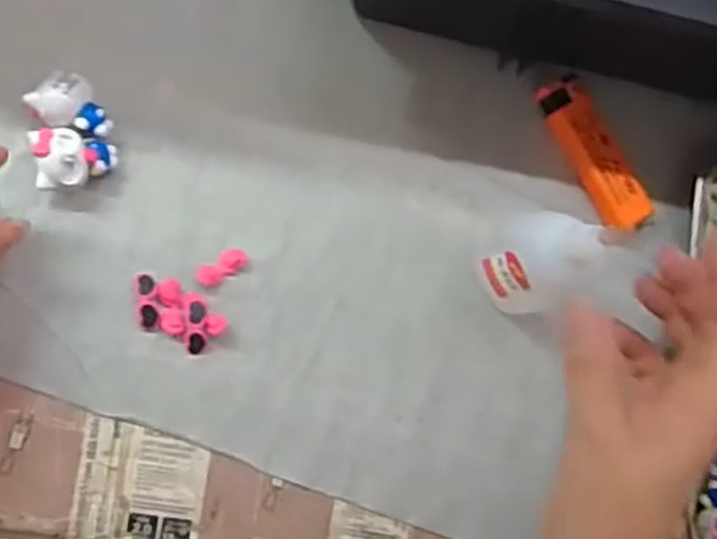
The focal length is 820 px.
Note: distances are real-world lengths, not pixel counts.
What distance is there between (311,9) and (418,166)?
8.9 cm

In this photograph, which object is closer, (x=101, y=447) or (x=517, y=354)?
(x=101, y=447)

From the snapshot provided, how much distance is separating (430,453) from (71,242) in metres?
0.189

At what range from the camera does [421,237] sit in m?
0.392

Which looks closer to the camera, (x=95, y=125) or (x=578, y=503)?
(x=578, y=503)

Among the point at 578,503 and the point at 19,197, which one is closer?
the point at 578,503

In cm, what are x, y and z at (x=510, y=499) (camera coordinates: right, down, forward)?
(7.2, 10.9, 38.7)

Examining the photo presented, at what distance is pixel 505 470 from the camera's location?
0.389 metres

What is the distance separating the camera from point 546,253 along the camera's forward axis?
0.348 metres

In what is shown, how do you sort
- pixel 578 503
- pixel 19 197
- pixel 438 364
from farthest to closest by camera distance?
pixel 438 364, pixel 19 197, pixel 578 503

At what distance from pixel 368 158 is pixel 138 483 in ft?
0.601

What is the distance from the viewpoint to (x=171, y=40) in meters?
0.378

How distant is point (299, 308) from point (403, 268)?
53 millimetres

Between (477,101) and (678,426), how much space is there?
181 millimetres

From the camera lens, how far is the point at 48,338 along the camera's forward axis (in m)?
0.337

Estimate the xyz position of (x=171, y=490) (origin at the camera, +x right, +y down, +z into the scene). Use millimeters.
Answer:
(-82, 97, 344)

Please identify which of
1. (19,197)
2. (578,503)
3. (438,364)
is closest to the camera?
(578,503)

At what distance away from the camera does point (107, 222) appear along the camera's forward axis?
354 mm

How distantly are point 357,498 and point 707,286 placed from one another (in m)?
0.170

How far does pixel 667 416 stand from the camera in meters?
0.311

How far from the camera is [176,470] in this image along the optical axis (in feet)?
1.134

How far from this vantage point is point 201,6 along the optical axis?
384mm

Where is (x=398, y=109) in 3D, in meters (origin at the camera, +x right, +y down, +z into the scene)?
(0.018, -0.075, 0.401)
